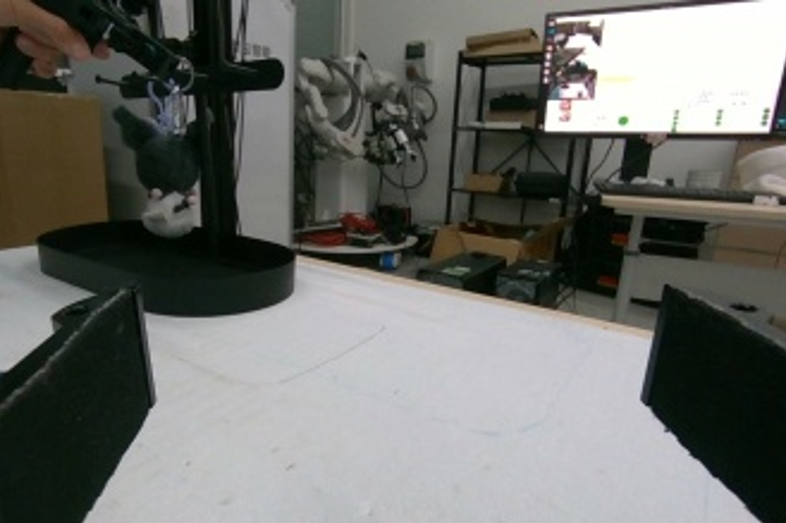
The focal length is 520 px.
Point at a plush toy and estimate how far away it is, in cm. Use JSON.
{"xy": [168, 168], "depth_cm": 50.5}
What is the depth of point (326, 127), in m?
2.92
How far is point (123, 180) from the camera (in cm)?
226.6
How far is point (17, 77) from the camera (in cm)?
43.8
